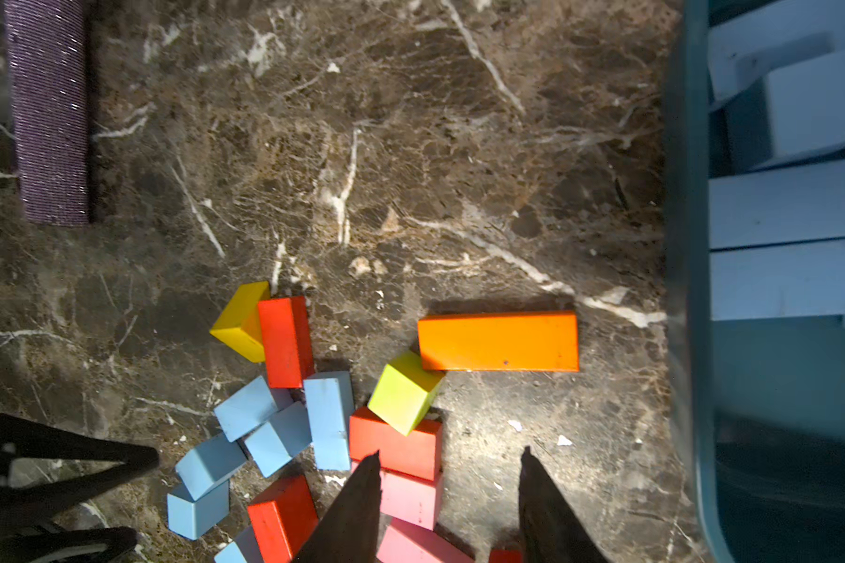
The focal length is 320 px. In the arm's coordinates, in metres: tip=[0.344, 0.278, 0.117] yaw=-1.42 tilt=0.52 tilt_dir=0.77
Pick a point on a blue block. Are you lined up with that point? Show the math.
Blue block: pixel (809, 278)
Going straight down, the gripper lands at: (501, 371)
Gap right in the image ≈ 0.130 m
Gap up in the image ≈ 0.054 m
Image right, in the arm's axes = (cos(yaw), sin(yaw)) = (cos(-1.42), sin(-1.42)) = (0.150, -0.989)
Image up, in the arm's axes = (-sin(yaw), cos(yaw)) = (0.989, 0.150)
Move = gap right × image right + gap up × image up = 0.130 × (0.150, -0.989) + 0.054 × (0.989, 0.150) = (0.073, -0.120) m
New position = tip + move = (0.344, 0.278) + (0.073, -0.120) = (0.417, 0.158) m
Length of the move = √(0.073² + (-0.120)²) = 0.140 m
Lined up (within 0.02 m)? 0.140 ≥ 0.02, so no
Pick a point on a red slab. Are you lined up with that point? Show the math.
Red slab: pixel (283, 313)
Going straight down, the gripper lands at: (501, 371)
Gap right in the image ≈ -0.147 m
Gap up in the image ≈ 0.028 m
Image right, in the arm's axes = (cos(yaw), sin(yaw)) = (cos(-1.42), sin(-1.42)) = (0.150, -0.989)
Image up, in the arm's axes = (-sin(yaw), cos(yaw)) = (0.989, 0.150)
Move = gap right × image right + gap up × image up = -0.147 × (0.150, -0.989) + 0.028 × (0.989, 0.150) = (0.006, 0.150) m
New position = tip + move = (0.344, 0.278) + (0.006, 0.150) = (0.350, 0.428) m
Length of the move = √(0.006² + 0.150²) = 0.150 m
Lined up (within 0.02 m)? 0.150 ≥ 0.02, so no
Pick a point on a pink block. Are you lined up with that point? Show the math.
Pink block: pixel (411, 495)
Going straight down, the gripper lands at: (501, 371)
Gap right in the image ≈ -0.053 m
Gap up in the image ≈ -0.076 m
Image right, in the arm's axes = (cos(yaw), sin(yaw)) = (cos(-1.42), sin(-1.42)) = (0.150, -0.989)
Image up, in the arm's axes = (-sin(yaw), cos(yaw)) = (0.989, 0.150)
Move = gap right × image right + gap up × image up = -0.053 × (0.150, -0.989) + (-0.076) × (0.989, 0.150) = (-0.083, 0.041) m
New position = tip + move = (0.344, 0.278) + (-0.083, 0.041) = (0.261, 0.319) m
Length of the move = √((-0.083)² + 0.041²) = 0.093 m
Lined up (within 0.02 m)? 0.093 ≥ 0.02, so no
